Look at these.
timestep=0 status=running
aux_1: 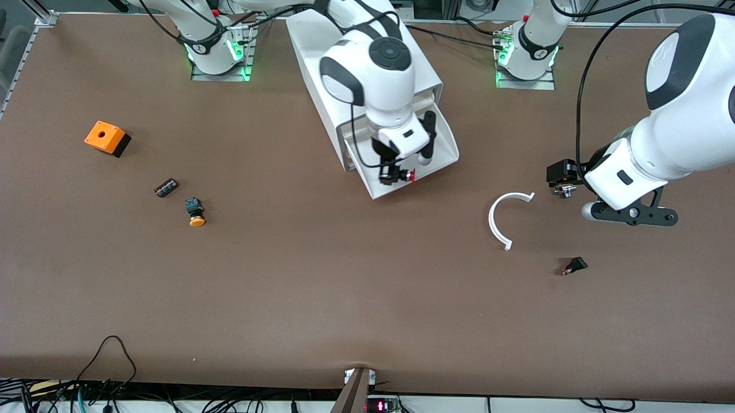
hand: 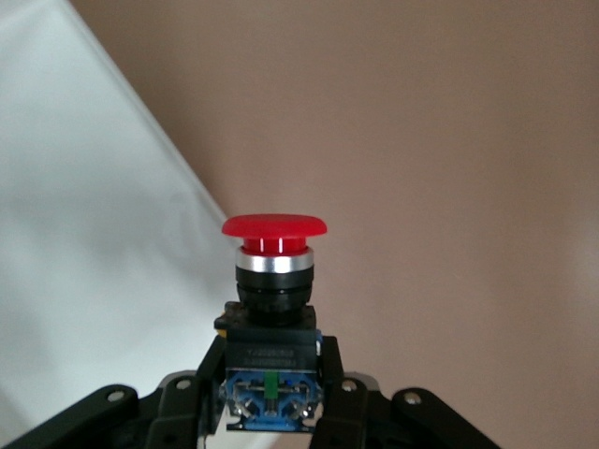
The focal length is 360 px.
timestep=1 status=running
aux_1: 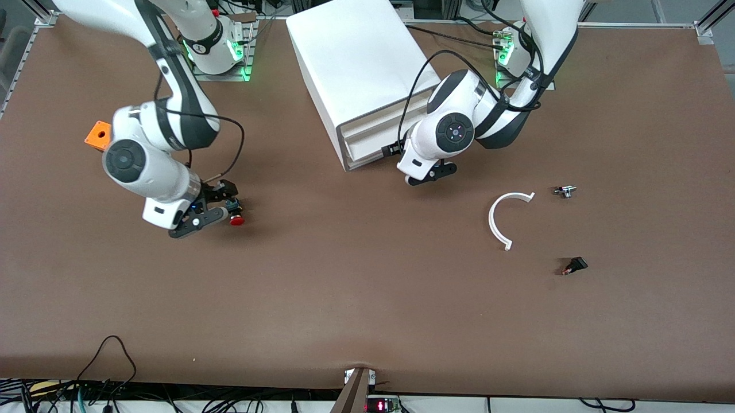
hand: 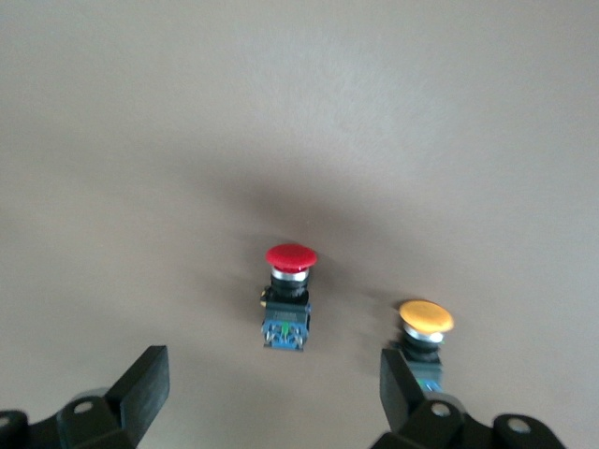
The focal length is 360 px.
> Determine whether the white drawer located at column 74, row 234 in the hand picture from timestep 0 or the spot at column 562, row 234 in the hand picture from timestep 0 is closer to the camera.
The white drawer located at column 74, row 234 in the hand picture from timestep 0
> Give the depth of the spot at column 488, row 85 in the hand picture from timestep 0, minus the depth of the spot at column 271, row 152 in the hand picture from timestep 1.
11.8 centimetres
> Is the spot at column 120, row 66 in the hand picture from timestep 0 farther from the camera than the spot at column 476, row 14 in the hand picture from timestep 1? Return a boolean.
True
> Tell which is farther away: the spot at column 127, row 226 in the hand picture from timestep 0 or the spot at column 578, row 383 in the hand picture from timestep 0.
The spot at column 578, row 383 in the hand picture from timestep 0
